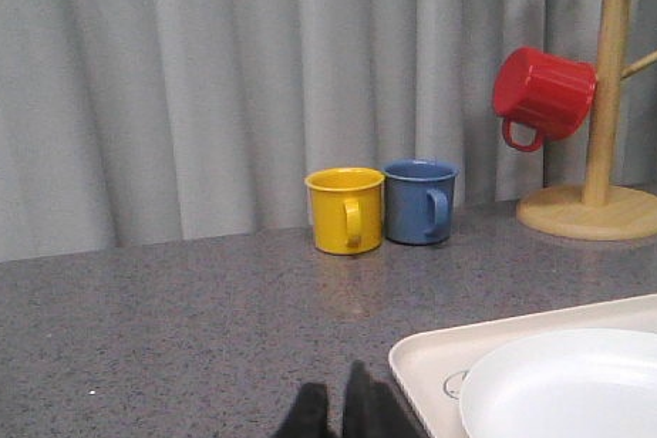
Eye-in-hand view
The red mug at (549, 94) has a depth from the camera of 63.4 cm.
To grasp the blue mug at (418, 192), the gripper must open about 6.5 cm.
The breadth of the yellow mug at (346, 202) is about 6.7 cm.
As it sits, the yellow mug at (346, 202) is 6.8 cm tall.
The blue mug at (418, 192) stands 7.1 cm high.
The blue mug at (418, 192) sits 66.2 cm from the camera.
